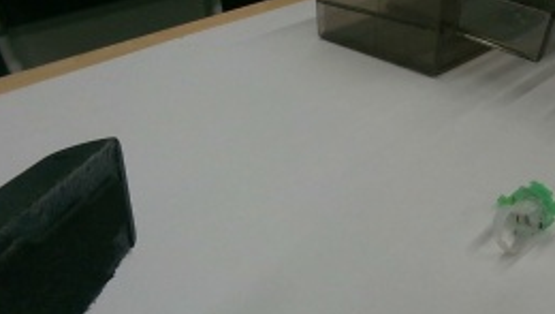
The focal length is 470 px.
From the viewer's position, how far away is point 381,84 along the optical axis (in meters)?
0.34

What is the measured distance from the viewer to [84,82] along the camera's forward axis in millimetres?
402

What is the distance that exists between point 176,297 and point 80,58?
331 millimetres

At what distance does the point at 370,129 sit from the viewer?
0.943 feet

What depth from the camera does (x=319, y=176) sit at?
0.25 metres

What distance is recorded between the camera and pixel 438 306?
170 millimetres

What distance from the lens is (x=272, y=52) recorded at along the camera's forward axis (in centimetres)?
42.3

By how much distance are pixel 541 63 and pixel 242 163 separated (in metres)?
0.25

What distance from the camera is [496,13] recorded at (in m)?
0.30

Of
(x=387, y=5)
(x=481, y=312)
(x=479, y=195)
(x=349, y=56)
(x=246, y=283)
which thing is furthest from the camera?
(x=349, y=56)

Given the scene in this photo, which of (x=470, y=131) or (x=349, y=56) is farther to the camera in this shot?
(x=349, y=56)

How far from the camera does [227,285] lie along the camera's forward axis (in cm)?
19.4

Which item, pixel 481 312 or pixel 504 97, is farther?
pixel 504 97

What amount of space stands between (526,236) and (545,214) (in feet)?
0.04

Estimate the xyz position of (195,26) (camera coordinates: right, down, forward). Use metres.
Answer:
(-0.087, -0.140, 0.515)

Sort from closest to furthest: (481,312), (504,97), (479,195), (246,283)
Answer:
1. (481,312)
2. (246,283)
3. (479,195)
4. (504,97)

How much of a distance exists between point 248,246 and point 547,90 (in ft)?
0.78

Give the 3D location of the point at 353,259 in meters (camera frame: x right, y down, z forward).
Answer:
(0.033, 0.044, 0.196)

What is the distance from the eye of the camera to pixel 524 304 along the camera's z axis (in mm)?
165

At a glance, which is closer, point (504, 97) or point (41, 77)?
point (504, 97)

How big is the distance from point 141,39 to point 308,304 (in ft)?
1.26

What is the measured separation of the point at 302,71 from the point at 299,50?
50 mm

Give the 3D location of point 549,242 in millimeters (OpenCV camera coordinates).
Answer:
(119, 37, 190)
